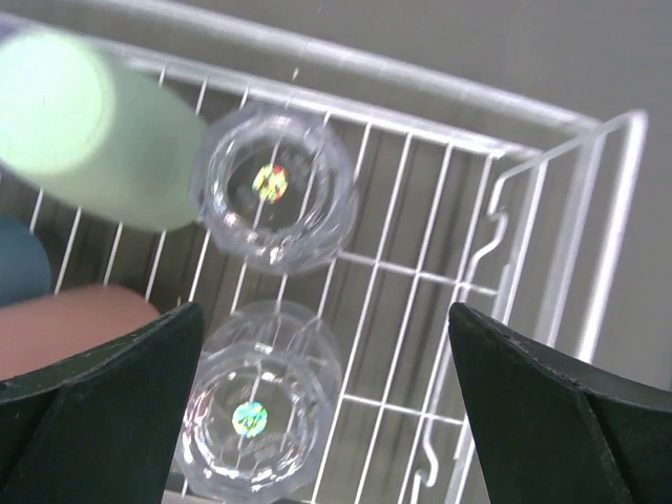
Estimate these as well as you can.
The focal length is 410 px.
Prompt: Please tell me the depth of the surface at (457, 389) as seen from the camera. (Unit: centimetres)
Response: 29.7 centimetres

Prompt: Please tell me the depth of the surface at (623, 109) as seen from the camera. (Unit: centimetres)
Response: 30.7 centimetres

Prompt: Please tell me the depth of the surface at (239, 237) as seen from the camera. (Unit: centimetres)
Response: 16.4 centimetres

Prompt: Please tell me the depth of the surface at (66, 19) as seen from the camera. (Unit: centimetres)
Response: 29.4 centimetres

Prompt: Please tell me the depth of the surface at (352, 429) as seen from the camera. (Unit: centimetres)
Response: 29.3 centimetres

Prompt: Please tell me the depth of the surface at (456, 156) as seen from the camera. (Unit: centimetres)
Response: 30.2 centimetres

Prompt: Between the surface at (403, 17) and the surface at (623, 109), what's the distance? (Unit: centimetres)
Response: 17.9 centimetres

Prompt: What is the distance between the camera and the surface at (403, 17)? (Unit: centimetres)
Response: 30.3 centimetres

